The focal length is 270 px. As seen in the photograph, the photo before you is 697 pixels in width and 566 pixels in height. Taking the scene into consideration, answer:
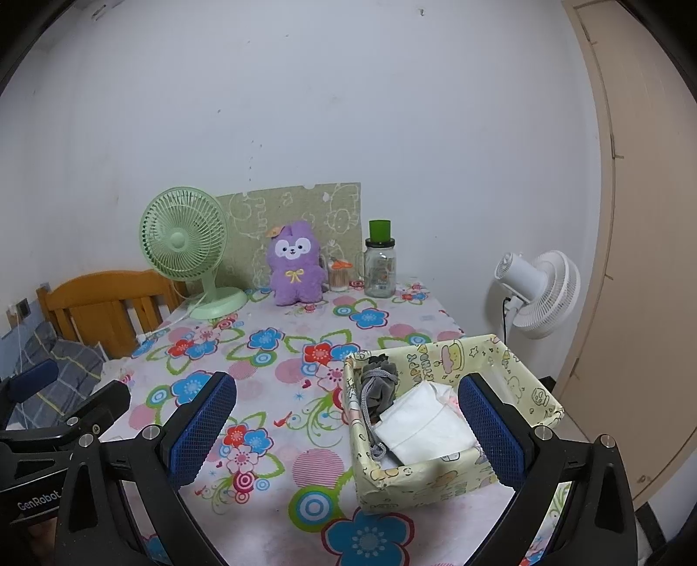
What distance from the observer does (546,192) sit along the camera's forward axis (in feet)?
2.350

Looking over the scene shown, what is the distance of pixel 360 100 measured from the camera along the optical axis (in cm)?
59.0

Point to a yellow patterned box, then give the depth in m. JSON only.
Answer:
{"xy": [424, 484], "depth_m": 0.156}

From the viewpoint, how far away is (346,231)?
0.741 meters

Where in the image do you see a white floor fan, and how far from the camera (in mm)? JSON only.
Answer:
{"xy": [538, 292], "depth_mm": 645}

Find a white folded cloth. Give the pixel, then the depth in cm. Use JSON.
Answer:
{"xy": [425, 429], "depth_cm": 21.4}

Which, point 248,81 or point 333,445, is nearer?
point 333,445

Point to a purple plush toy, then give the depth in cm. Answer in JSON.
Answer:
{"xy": [296, 264], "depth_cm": 63.9}

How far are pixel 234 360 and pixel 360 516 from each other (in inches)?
13.65

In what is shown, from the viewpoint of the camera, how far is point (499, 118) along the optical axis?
61.4 cm

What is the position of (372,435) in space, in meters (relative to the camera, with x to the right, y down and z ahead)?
(0.025, 0.130, 0.230)

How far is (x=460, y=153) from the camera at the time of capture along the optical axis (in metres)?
0.663

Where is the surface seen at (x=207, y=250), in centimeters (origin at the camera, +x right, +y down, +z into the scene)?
(-30.2, -10.3, 52.1)

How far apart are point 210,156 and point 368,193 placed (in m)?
0.467

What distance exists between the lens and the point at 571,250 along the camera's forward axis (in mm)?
809

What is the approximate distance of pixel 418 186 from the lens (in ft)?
2.302

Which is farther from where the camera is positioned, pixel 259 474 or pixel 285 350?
pixel 285 350

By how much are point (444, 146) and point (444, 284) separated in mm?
434

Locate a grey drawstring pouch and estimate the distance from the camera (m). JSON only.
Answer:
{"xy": [378, 385], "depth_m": 0.236}

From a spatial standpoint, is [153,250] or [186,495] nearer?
[186,495]

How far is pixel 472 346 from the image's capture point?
305 mm

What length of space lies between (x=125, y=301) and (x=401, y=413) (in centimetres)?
99.1
